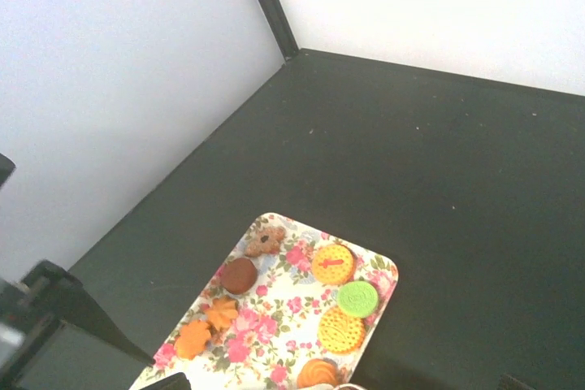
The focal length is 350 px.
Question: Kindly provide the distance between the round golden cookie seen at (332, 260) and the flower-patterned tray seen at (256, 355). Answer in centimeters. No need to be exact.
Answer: 13

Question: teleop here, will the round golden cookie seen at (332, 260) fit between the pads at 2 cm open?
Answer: no

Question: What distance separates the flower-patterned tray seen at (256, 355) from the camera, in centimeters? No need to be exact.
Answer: 38

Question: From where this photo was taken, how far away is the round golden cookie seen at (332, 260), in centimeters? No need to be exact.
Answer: 40

